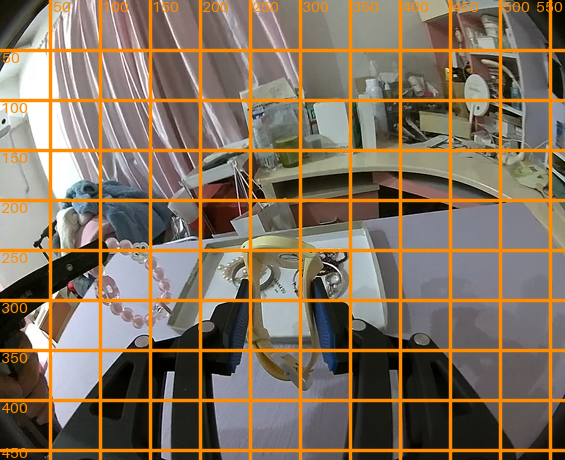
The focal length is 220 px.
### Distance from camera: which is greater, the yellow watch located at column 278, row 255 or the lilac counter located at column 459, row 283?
lilac counter

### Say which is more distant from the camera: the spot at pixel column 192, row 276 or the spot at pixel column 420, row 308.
spot at pixel column 192, row 276

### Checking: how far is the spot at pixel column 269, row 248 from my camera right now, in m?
0.125

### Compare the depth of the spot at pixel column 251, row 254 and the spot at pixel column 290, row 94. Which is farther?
spot at pixel column 290, row 94

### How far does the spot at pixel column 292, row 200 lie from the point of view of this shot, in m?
0.731

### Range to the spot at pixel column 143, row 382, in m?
0.044

